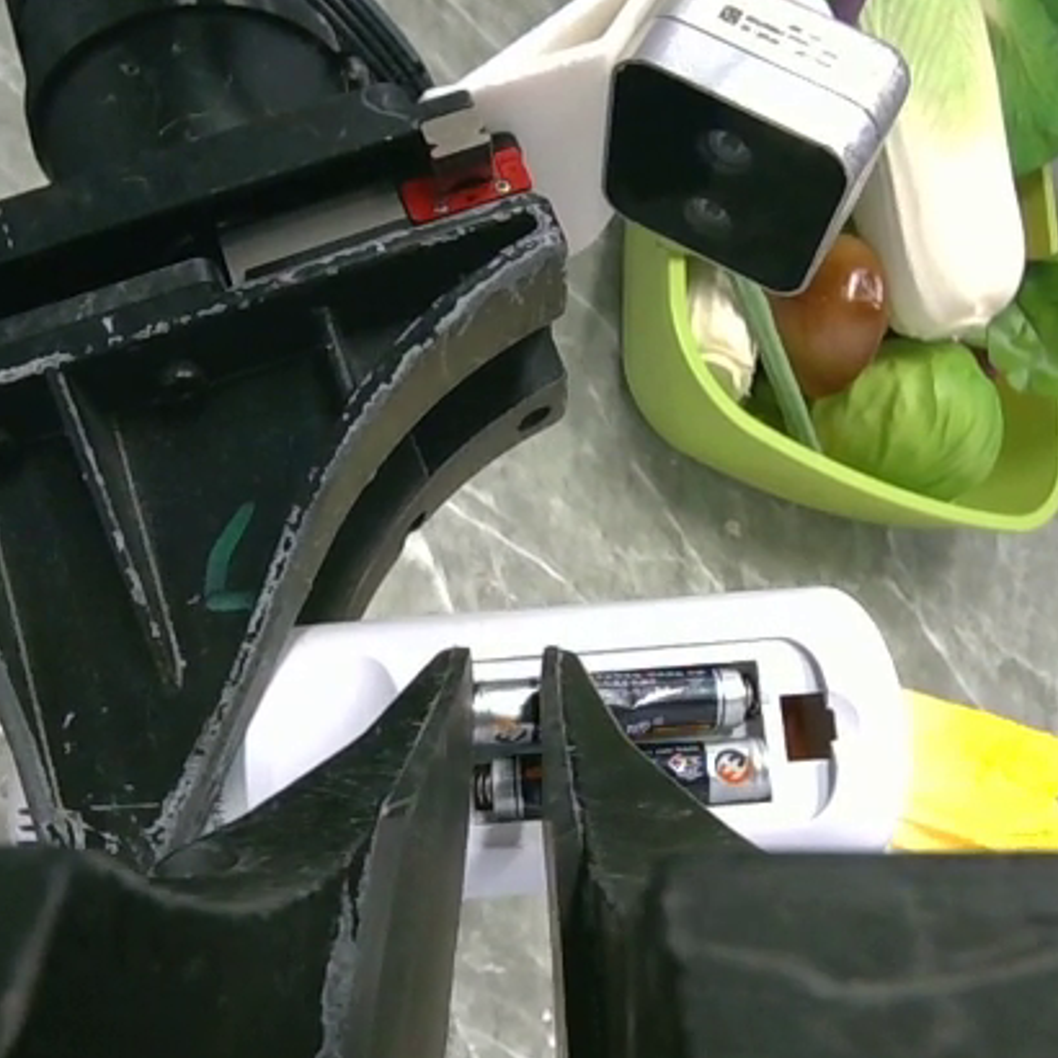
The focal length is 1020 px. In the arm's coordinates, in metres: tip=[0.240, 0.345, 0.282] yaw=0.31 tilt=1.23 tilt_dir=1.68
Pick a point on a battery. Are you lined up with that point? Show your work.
Battery: pixel (656, 703)
Where the gripper would land if it went straight down: (492, 683)
Gap right in the picture ≈ 0.023 m
Gap up in the picture ≈ -0.002 m
Picture right, in the arm's axes = (cos(yaw), sin(yaw)) = (cos(0.31), sin(0.31)) = (0.952, 0.305)
Picture up, in the arm's axes = (-sin(yaw), cos(yaw)) = (-0.305, 0.952)
Move = gap right * picture right + gap up * picture up = 0.023 * (0.952, 0.305) + (-0.002) * (-0.305, 0.952) = (0.023, 0.005) m
Target = tip + move = (0.240, 0.345) + (0.023, 0.005) = (0.263, 0.350) m
Distance to move = sqrt(0.023^2 + 0.005^2) = 0.024 m
Lined up (within 0.02 m)? 0.024 >= 0.02, so no
